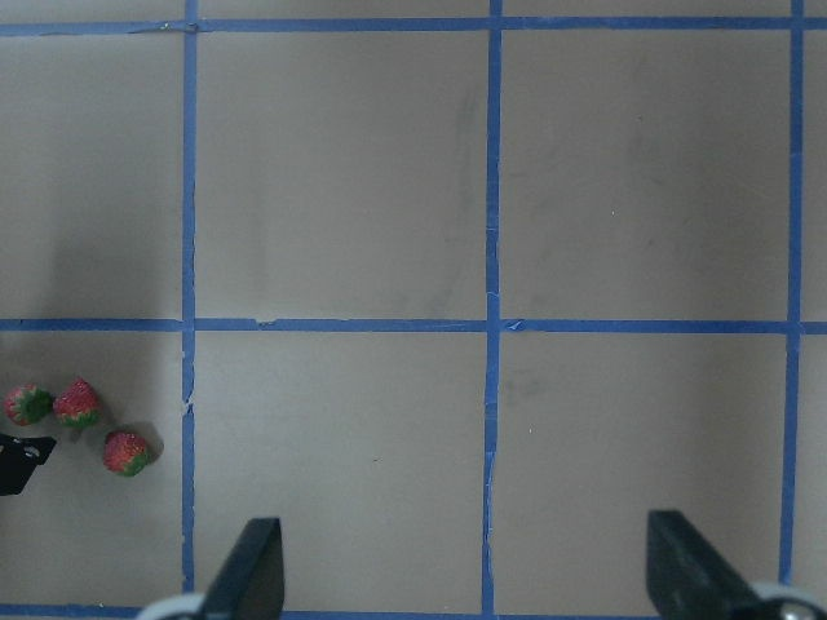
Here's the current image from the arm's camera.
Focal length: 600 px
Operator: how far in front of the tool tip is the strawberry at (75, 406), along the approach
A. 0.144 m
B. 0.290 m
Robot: B
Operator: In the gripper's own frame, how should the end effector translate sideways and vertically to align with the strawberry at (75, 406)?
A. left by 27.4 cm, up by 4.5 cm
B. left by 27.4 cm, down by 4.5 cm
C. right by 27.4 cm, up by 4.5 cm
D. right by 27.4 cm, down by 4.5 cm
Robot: B
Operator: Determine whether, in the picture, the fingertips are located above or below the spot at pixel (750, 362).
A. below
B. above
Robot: A
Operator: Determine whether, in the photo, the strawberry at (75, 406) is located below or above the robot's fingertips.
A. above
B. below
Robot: A
